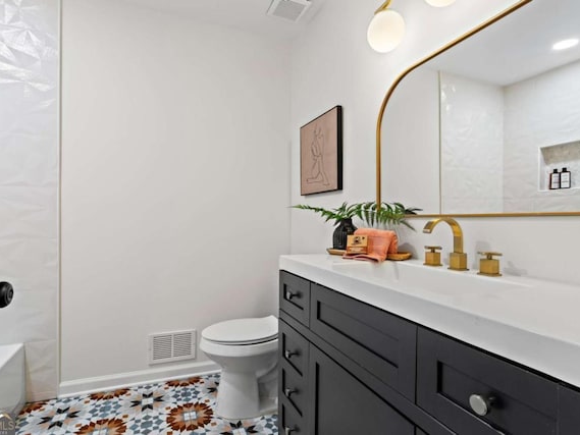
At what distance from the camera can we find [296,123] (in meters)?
2.40

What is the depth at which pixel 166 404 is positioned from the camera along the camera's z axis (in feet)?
5.88

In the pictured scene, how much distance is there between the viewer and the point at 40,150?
178 cm

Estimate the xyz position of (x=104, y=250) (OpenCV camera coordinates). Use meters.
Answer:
(-1.17, 0.21, 1.95)

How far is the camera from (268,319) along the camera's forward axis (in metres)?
2.03

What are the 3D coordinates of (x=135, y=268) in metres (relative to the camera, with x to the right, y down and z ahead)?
(-1.01, 0.33, 2.02)

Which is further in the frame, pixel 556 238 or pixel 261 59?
pixel 261 59

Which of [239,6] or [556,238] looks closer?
[556,238]

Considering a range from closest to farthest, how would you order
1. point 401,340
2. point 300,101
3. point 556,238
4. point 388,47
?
point 401,340
point 556,238
point 388,47
point 300,101

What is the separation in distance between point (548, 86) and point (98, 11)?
235cm

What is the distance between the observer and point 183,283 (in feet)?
7.01

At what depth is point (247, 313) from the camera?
2304 millimetres

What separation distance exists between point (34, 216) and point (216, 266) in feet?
3.67

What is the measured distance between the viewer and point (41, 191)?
5.87 ft

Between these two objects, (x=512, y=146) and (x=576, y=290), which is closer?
(x=576, y=290)

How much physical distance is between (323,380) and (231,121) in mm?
1810

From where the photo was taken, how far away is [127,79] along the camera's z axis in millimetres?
1999

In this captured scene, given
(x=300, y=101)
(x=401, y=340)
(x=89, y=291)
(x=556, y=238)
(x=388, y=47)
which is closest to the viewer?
(x=401, y=340)

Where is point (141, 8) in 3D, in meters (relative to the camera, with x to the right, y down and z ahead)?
(-0.97, -1.36, 2.03)

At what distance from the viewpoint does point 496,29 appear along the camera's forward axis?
1.05 metres

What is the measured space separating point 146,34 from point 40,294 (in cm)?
175

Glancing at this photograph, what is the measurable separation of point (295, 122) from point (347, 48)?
71cm

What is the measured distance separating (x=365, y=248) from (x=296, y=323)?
17.0 inches
